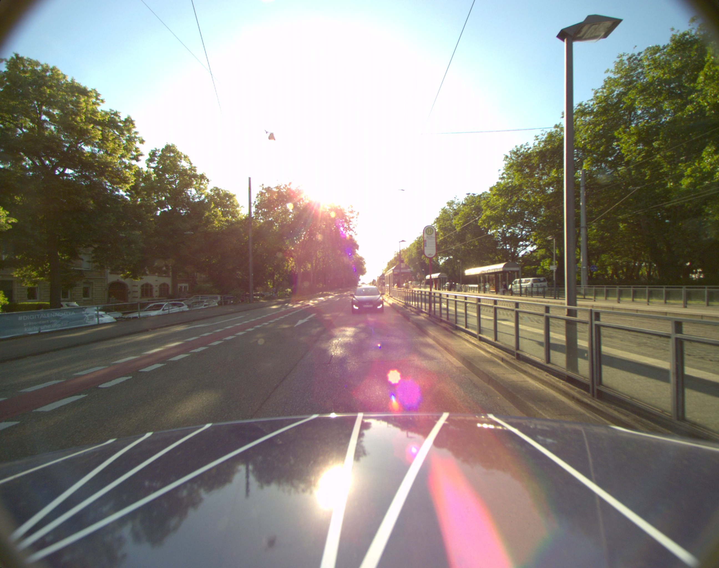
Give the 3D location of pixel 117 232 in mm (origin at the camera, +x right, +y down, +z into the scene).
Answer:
(-16678, -3697, 17309)

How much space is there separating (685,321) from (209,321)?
65.7 ft

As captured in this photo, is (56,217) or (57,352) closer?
(57,352)

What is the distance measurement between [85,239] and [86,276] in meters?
20.7

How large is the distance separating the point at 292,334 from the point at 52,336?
877 cm

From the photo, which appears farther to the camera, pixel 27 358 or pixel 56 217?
pixel 56 217

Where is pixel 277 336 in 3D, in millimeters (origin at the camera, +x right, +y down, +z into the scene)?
(-2900, 1716, 8754)

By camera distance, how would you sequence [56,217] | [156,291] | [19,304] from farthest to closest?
[156,291] > [19,304] > [56,217]

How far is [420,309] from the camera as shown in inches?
440

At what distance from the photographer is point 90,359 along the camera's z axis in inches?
262

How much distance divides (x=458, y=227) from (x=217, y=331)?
44.8 metres

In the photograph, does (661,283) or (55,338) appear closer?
(55,338)

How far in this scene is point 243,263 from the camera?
3584cm

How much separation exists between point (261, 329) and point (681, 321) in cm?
1554

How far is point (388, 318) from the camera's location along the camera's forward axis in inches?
478

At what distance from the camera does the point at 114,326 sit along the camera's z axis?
11.4 m

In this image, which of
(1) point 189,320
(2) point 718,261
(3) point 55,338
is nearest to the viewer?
(3) point 55,338

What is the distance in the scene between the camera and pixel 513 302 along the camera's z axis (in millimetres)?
19208

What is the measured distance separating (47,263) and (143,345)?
19.1 m

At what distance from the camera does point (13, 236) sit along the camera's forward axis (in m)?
12.9

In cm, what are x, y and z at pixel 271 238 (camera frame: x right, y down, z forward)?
(-1162, -636, 3294)

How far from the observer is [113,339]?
8.83 metres

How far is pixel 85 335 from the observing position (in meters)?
9.53
